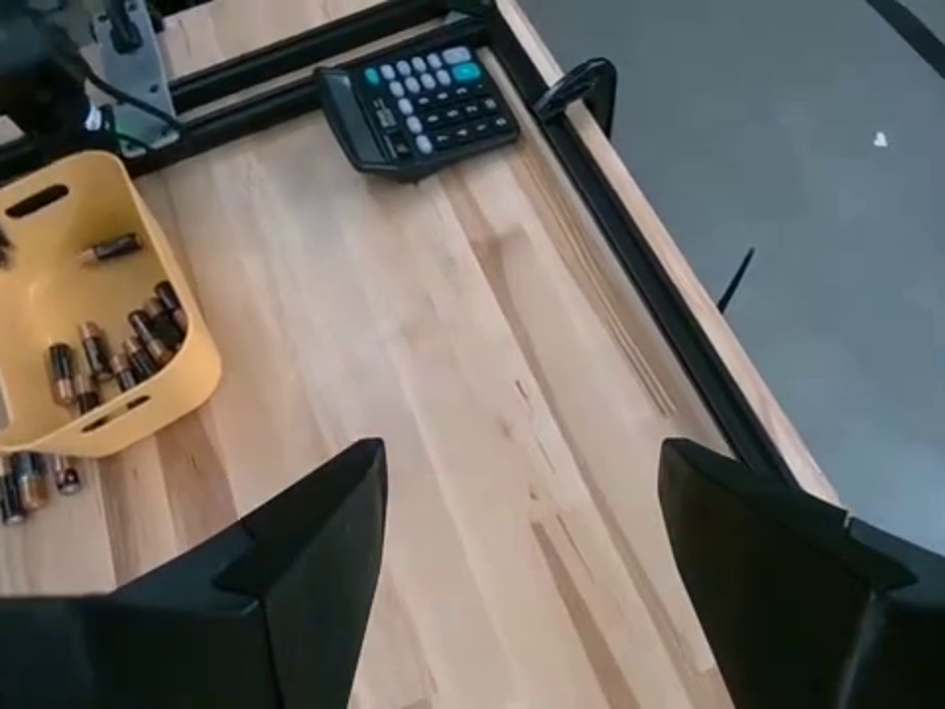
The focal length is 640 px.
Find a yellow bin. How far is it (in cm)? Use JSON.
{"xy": [52, 294], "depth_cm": 50.8}
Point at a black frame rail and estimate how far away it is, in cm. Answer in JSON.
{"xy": [256, 67], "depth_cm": 56.8}
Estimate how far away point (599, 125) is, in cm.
54.9
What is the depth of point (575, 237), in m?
0.491
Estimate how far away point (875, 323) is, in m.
1.333
